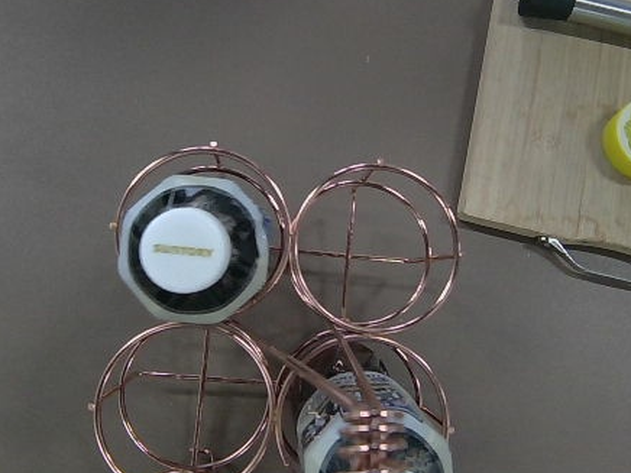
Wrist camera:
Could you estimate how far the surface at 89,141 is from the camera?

489 mm

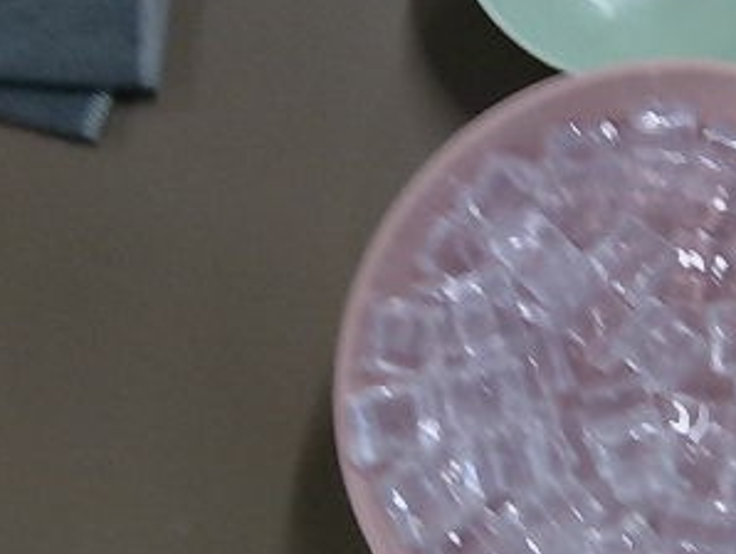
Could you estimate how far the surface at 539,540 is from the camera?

359 mm

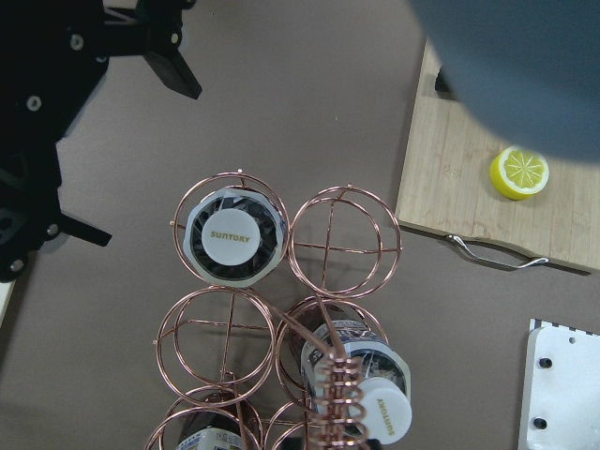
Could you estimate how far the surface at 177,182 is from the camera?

485 mm

